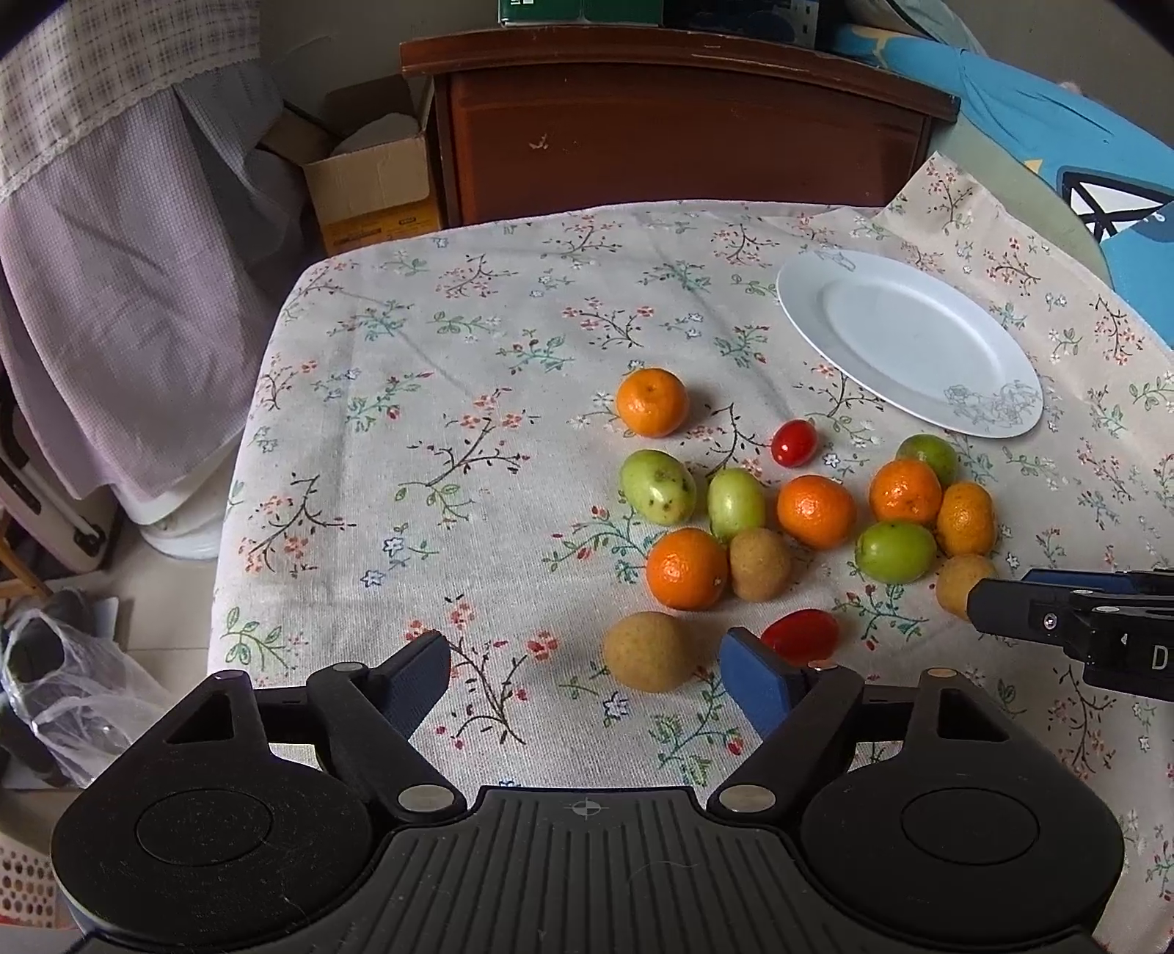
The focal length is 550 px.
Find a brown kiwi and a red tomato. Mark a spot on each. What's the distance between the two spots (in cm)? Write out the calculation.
Brown kiwi: at (648, 652), depth: about 16.5 cm
Red tomato: at (802, 635), depth: about 17.6 cm
Gap across the image: about 5.6 cm
Depth gap = 17.6 - 16.5 = 1.1 cm
Total distance = sqrt(gap across the image^2 + depth gap^2) = sqrt(5.6^2 + 1.1^2) = 5.7 cm
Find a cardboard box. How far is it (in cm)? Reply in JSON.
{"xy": [375, 184], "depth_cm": 44.5}
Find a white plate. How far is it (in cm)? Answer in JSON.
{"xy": [910, 346], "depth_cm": 31.0}
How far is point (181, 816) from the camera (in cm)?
4.6
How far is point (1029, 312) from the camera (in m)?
0.339
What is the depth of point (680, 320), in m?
0.314
